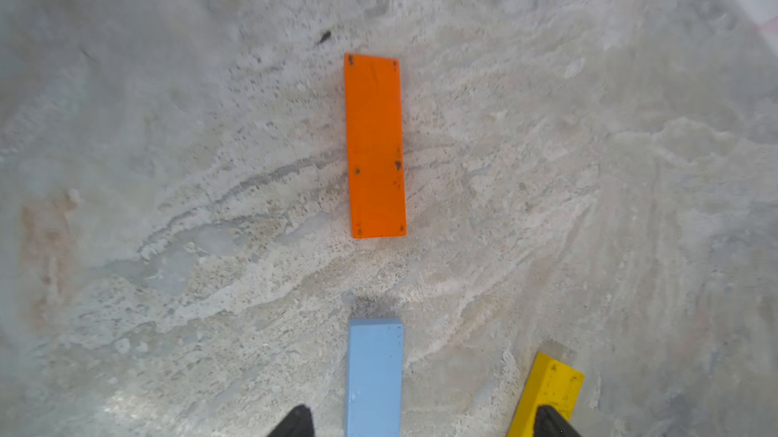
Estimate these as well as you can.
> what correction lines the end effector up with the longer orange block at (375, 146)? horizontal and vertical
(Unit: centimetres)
left 2.6 / up 5.2
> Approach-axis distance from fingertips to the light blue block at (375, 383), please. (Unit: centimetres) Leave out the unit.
5.5
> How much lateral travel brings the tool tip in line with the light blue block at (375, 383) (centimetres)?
left 2.6
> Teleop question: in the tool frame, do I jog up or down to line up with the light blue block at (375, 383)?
down
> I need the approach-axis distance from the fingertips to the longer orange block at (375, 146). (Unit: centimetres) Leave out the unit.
10.7
